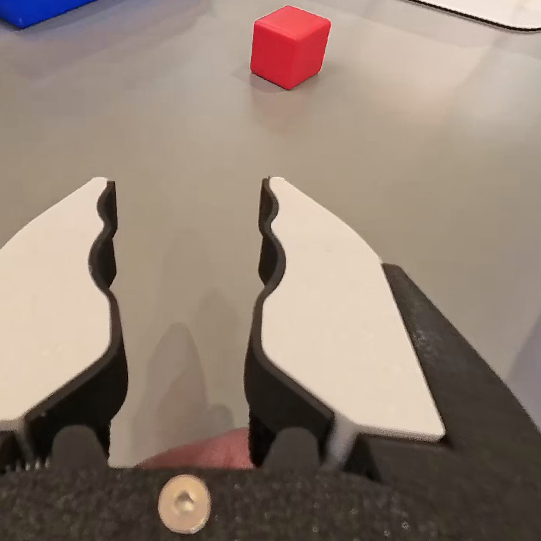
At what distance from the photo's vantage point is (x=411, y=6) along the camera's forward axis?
0.42m

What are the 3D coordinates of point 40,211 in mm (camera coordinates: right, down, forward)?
(-133, -34, 221)

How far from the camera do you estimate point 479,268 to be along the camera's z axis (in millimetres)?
237

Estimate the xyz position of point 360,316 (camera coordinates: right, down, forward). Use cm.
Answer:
(1.6, 0.8, 8.5)

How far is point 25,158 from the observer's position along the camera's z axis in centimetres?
24.3

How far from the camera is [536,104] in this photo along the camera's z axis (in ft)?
1.09

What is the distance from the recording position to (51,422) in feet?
0.20

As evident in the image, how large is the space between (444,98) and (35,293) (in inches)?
13.00

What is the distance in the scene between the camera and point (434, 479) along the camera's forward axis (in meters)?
0.07

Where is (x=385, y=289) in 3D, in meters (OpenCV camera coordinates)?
(0.022, 0.003, 0.092)

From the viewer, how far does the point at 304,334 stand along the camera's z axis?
0.263ft

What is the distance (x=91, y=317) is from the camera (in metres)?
0.07

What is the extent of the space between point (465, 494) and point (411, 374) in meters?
0.02

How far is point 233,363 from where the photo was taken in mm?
190
